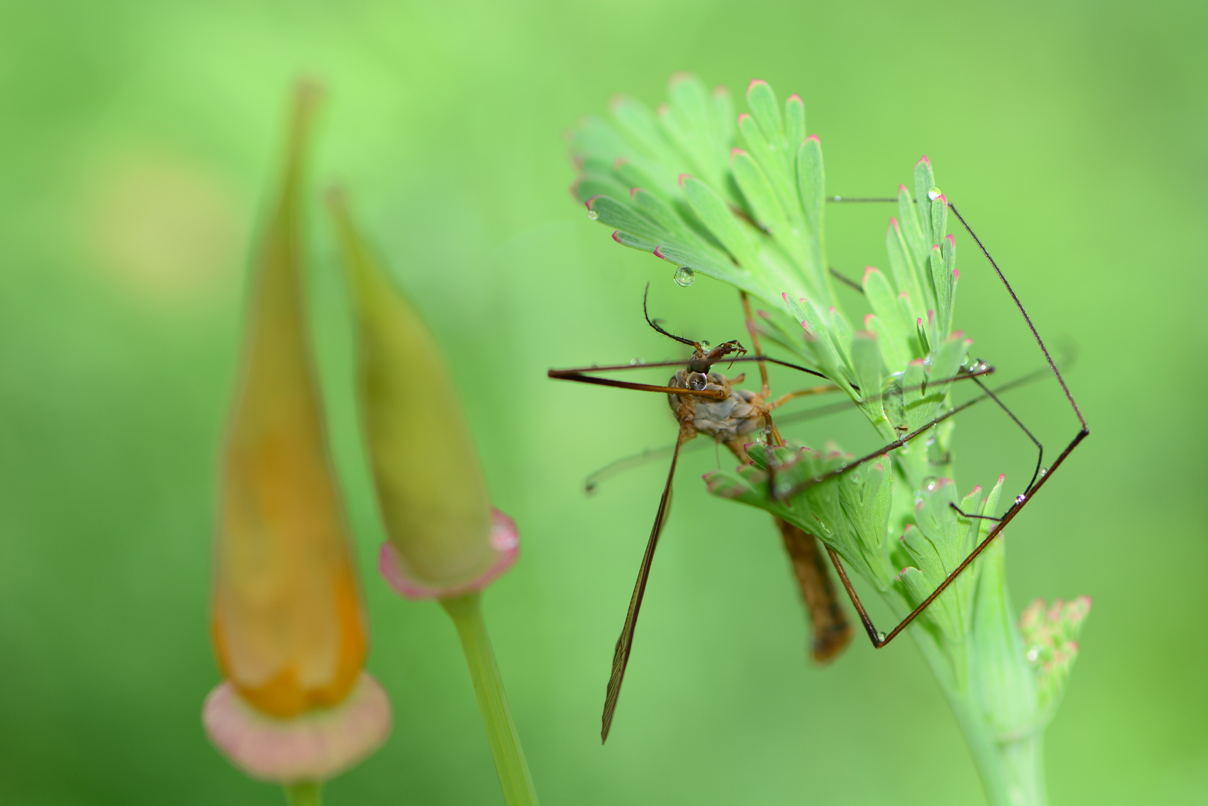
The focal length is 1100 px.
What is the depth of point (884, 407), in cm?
8.0
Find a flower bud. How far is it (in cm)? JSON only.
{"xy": [286, 542], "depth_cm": 5.7}
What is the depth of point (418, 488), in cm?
5.8
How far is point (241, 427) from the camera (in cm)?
5.6
